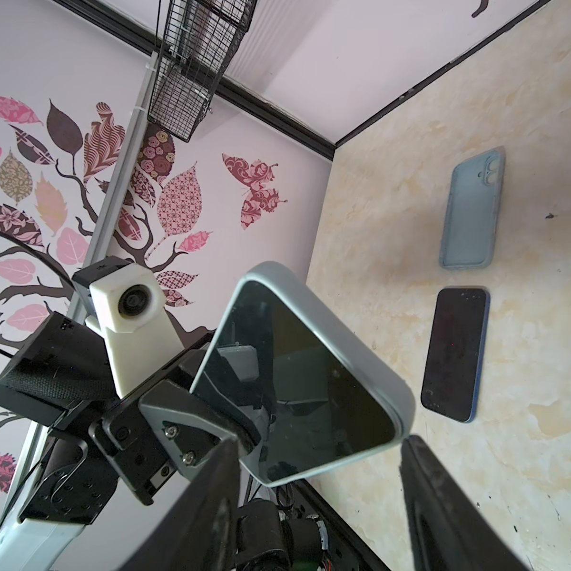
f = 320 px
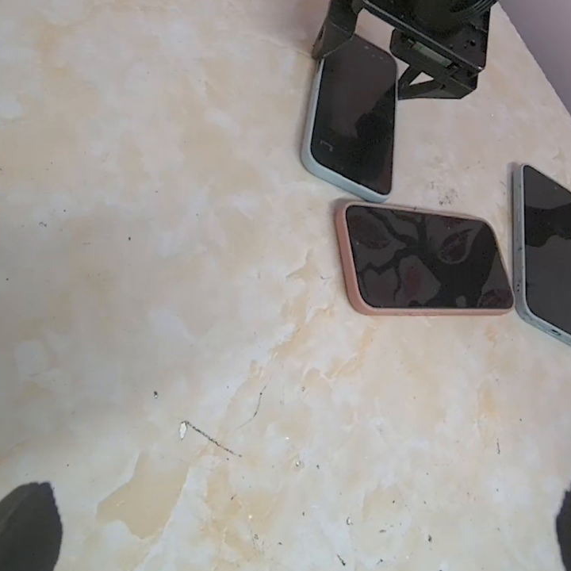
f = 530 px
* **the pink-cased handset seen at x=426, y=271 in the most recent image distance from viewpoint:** 376 millimetres
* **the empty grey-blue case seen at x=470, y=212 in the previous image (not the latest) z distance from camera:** 434 millimetres
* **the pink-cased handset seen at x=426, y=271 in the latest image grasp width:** 76 millimetres
